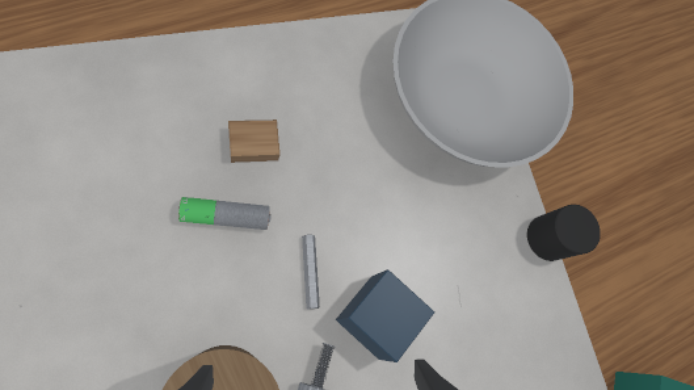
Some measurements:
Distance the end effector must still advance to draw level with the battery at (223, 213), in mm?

about 137 mm

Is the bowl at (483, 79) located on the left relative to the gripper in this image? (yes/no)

no

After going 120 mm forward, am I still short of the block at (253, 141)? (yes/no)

yes

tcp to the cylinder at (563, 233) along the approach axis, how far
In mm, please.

about 147 mm

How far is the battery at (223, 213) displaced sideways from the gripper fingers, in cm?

left by 5.0 cm

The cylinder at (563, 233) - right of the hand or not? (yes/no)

yes

